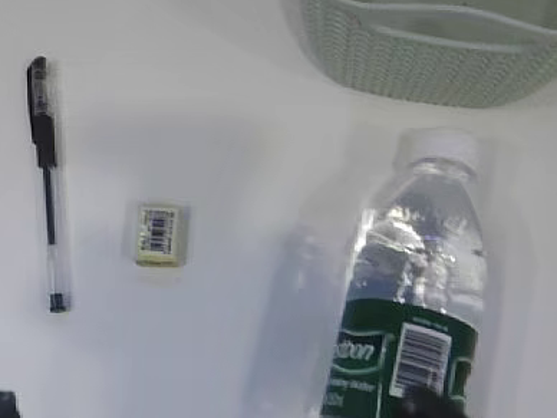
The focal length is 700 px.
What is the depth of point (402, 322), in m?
0.301
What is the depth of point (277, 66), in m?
0.405
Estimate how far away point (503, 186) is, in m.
0.375
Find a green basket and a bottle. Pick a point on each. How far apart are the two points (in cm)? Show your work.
Green basket: at (438, 23), depth ~ 30.3 cm
Bottle: at (418, 277), depth ~ 31.0 cm
Gap in the image plane ~ 10.9 cm
Depth gap = 31.0 - 30.3 = 0.7 cm
Distance = sqrt(gap in the image plane**2 + depth gap**2) = sqrt(10.9**2 + 0.7**2) = 10.9 cm
